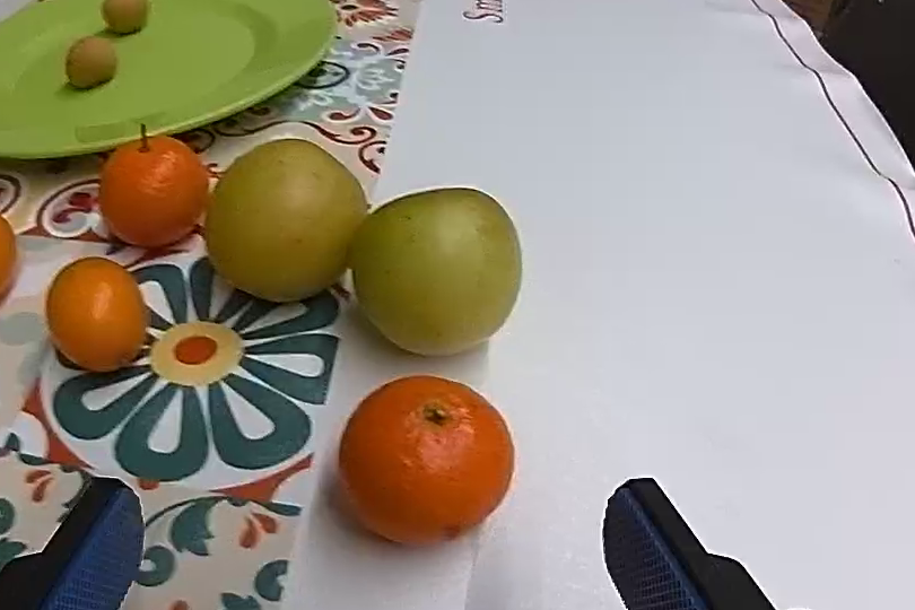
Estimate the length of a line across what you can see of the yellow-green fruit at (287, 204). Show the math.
Real size ≈ 4.8 cm
Opposite edges: (252, 293), (312, 144)
Apparent size = √((312 - 252)² + (293 - 144)²) = 161 px
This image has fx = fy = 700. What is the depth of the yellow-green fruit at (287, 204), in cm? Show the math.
Distance from the camera = focal length · real size / apparent size = 700 · 4.8 / 161 = 20.9 cm
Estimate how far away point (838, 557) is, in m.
0.158
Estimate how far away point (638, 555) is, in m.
0.101
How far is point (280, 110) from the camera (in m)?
0.315
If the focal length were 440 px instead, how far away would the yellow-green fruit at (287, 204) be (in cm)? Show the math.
Distance from the camera = focal length · real size / apparent size = 440 · 4.8 / 161 = 13.1 cm
